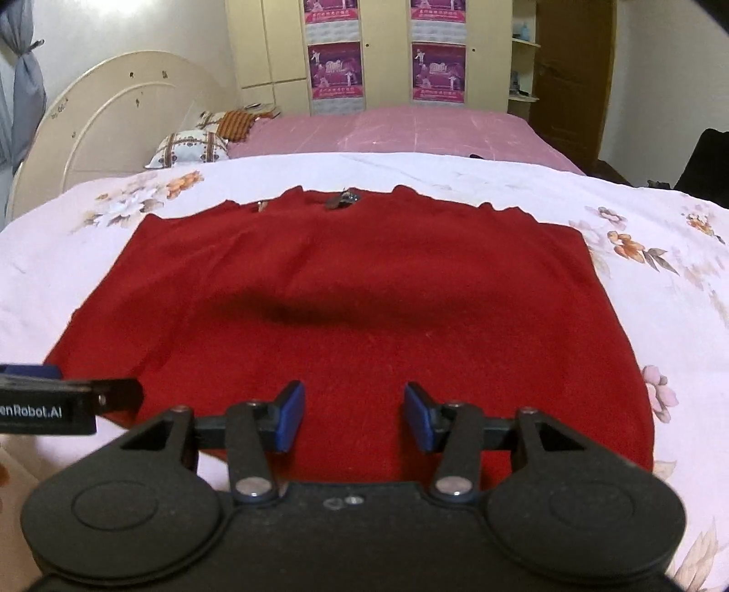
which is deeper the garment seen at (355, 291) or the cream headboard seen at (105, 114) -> the cream headboard
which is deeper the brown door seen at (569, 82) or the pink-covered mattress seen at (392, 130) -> the brown door
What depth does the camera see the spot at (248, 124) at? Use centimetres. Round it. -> 166cm
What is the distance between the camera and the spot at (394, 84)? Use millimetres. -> 2032mm
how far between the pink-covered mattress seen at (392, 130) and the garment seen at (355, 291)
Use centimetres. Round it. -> 138cm
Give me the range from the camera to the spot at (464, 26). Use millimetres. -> 1632mm
